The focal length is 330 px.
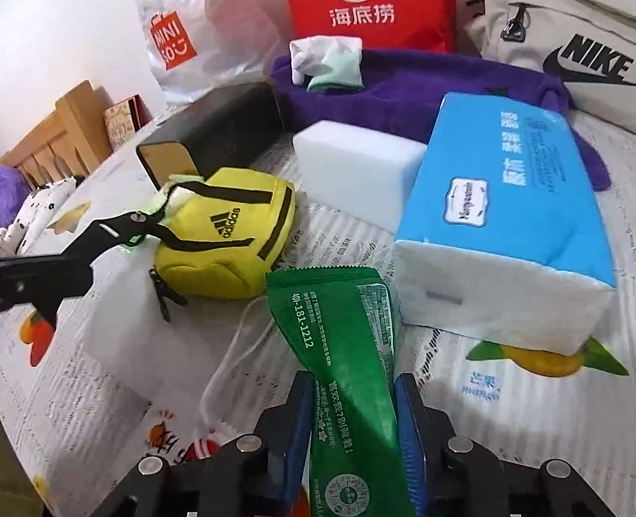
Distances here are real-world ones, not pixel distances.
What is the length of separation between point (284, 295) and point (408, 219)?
2.43 inches

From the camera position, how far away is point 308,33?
427 mm

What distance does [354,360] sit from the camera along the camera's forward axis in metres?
0.118

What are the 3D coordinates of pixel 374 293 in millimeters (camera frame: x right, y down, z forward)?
(25, 15, 145)

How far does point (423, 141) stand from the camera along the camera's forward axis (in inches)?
9.57

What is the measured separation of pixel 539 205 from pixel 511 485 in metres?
0.099

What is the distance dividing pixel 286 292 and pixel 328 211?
9.1 centimetres

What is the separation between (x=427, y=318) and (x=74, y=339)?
24.3 cm

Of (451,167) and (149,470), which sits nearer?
(149,470)

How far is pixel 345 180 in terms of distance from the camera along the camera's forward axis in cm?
19.0

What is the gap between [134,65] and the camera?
0.675 metres

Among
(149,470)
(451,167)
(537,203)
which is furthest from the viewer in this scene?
(451,167)

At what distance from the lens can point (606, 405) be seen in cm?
9.2

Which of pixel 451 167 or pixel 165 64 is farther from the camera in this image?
pixel 165 64

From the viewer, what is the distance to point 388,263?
0.178 metres

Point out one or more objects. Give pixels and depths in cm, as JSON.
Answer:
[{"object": "green sachet", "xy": [343, 363], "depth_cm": 11.8}, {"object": "yellow pouch", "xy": [225, 235], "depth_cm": 18.9}, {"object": "blue tissue pack", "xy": [503, 192], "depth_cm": 11.2}]

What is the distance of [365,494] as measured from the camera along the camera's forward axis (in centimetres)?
8.5

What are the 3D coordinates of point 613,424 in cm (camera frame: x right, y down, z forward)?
(12.8, 6.9, 8.5)
